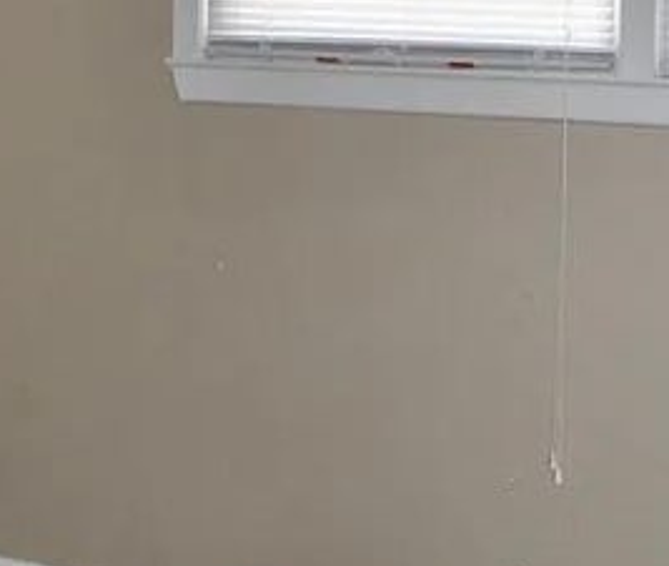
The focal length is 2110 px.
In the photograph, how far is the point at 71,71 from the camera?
13.8ft

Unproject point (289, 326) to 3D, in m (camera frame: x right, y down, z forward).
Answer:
(-0.09, 0.08, 4.05)

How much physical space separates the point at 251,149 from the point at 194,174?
0.14 metres

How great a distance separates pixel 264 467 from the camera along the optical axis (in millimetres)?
4126

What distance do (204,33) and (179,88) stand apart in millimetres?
121

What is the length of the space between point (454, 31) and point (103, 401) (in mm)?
1084

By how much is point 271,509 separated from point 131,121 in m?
0.81

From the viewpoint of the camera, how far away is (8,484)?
442 cm

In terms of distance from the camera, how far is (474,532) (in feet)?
12.9

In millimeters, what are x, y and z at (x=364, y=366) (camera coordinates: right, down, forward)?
(56, 158, 3992)

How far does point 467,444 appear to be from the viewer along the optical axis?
3.91 metres

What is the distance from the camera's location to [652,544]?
378cm

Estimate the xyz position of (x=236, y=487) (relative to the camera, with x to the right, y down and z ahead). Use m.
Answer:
(-0.19, 0.40, 4.16)

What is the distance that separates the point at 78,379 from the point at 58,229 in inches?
12.2

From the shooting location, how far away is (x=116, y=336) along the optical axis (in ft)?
14.0

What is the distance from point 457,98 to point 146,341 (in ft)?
2.78

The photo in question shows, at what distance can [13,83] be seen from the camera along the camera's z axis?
4288mm

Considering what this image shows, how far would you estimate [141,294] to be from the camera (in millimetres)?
4208
